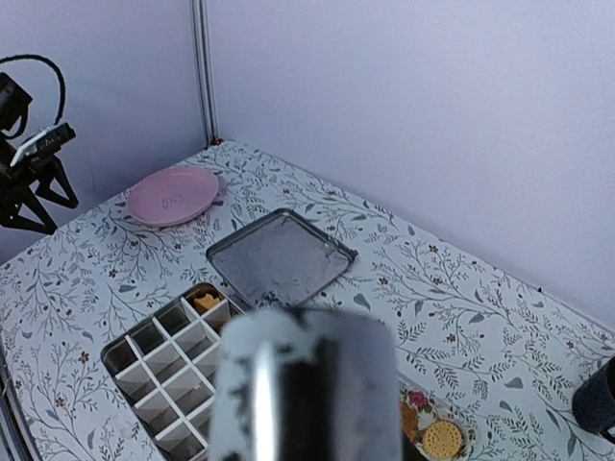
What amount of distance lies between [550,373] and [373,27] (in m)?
0.604

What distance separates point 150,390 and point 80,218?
45.6 centimetres

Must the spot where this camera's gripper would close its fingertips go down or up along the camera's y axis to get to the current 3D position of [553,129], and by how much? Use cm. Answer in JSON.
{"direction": "up", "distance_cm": 19.4}

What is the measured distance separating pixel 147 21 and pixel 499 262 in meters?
0.892

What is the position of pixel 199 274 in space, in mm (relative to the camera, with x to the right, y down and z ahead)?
(-174, 72, 497)

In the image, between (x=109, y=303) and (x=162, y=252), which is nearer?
(x=109, y=303)

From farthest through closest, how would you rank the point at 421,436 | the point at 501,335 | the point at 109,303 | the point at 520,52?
1. the point at 109,303
2. the point at 501,335
3. the point at 520,52
4. the point at 421,436

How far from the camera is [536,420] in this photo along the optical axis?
0.306 meters

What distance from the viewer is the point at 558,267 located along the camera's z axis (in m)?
0.449

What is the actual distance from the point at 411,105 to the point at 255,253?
357 mm

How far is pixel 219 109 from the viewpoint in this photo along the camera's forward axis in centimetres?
82.7

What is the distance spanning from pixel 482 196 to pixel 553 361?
0.293 m

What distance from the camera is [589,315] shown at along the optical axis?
424 millimetres

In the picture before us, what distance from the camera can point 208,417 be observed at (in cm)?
30.5

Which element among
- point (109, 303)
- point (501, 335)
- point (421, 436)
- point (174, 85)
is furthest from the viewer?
point (174, 85)

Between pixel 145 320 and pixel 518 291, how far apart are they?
0.572 m

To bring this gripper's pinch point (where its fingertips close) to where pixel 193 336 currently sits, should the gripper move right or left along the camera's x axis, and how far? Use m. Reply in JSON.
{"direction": "left", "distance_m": 0.144}

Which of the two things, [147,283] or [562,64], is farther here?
[147,283]

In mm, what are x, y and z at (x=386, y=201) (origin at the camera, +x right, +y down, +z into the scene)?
(154, -54, 635)

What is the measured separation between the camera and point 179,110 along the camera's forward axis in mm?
771

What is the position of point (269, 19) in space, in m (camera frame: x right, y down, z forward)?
(-0.081, -0.427, 0.573)

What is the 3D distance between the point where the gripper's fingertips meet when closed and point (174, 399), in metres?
0.320

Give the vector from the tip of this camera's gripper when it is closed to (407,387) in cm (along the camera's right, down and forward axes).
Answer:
(12.1, 14.5, 26.8)

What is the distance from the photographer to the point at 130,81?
62.6 centimetres

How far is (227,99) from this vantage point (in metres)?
0.785

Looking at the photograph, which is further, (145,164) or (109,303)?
(145,164)

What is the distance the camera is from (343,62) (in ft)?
1.752
